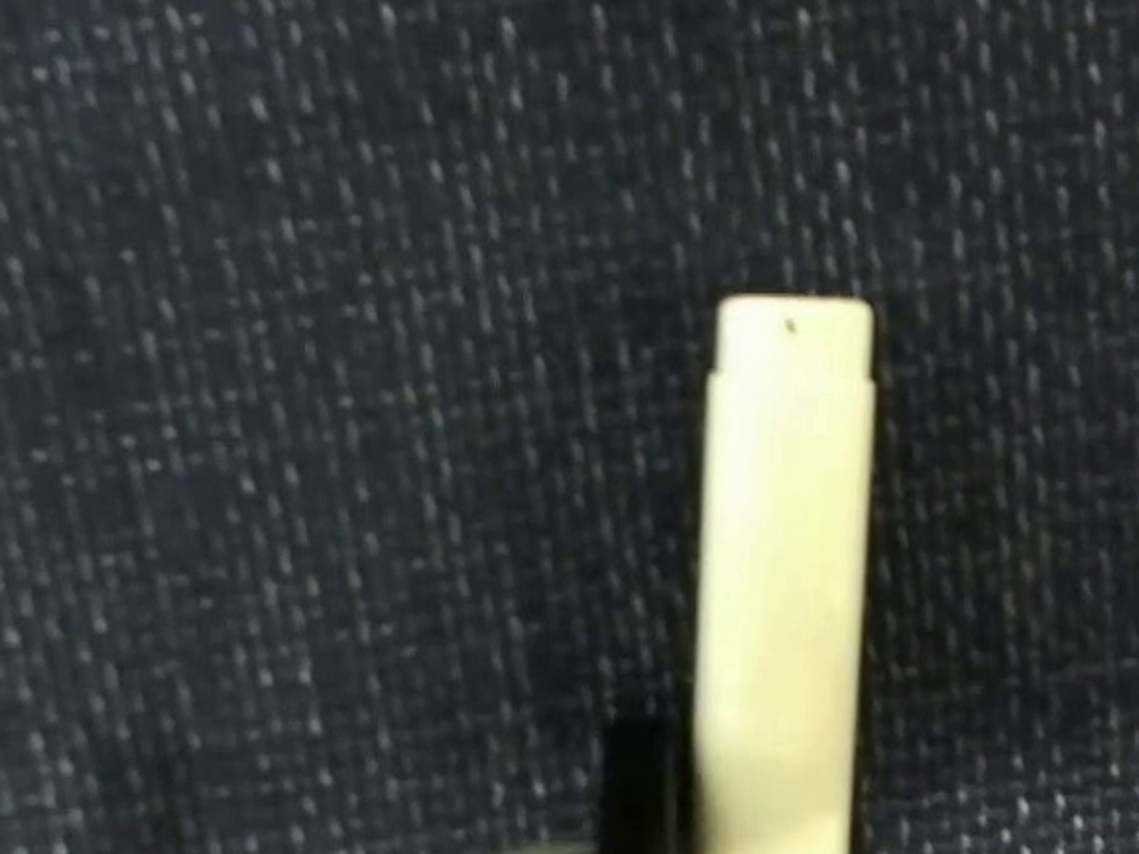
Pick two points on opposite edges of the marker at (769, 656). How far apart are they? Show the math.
Real span ~ 1.7 cm
Endpoints: (694, 653), (860, 661)
Apparent span = sqrt((860 - 694)**2 + (661 - 653)**2) = 166 px
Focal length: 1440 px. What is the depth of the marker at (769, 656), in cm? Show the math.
Distance from the camera = focal length * real span / apparent span = 1440 * 1.7 / 166 = 14.7 cm
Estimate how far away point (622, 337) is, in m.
0.146
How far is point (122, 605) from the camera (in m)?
0.150
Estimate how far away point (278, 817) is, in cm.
15.6
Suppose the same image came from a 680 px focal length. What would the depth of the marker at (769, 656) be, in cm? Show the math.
Distance from the camera = focal length * real span / apparent span = 680 * 1.7 / 166 = 7.0 cm
